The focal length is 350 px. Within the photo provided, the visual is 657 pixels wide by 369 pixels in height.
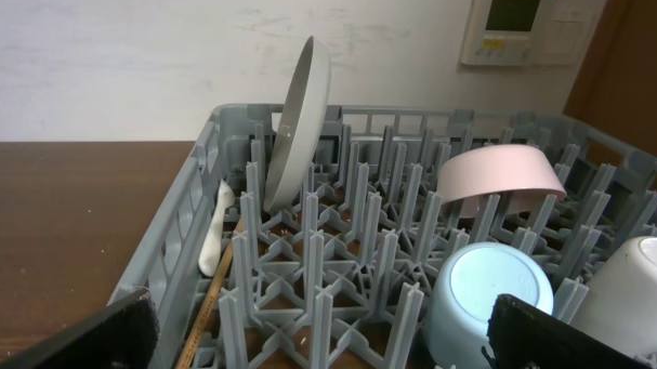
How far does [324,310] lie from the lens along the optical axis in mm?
205

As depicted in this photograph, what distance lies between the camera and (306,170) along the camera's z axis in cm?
30.7

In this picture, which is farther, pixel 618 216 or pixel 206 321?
pixel 618 216

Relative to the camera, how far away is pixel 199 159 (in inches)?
13.77

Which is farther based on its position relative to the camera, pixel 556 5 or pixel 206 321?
pixel 556 5

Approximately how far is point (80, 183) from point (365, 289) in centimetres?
40.7

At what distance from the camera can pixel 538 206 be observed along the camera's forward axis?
0.33 metres

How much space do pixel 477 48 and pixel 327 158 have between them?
321 millimetres

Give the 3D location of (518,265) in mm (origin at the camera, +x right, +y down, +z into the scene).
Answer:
(106, 45, 197)

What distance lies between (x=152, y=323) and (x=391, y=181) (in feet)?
1.17

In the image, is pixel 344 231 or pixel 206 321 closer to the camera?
pixel 206 321

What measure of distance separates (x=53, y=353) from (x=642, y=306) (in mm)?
284

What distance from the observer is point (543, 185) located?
30.1 cm

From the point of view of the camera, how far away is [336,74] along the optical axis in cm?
58.7

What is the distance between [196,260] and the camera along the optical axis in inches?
11.97

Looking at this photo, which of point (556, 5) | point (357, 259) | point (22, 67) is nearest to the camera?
point (357, 259)

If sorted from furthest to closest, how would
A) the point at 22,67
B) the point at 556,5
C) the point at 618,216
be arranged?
the point at 556,5, the point at 22,67, the point at 618,216

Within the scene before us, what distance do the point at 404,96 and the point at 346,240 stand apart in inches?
13.49

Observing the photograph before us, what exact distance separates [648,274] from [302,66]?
0.32 m

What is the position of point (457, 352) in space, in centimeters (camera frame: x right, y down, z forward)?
(7.6, 9.9, 20.7)

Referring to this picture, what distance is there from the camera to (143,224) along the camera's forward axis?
39.3 cm

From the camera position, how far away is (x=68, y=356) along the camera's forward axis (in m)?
0.06

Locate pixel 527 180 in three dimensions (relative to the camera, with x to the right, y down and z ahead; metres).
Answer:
(0.169, -0.004, 0.300)
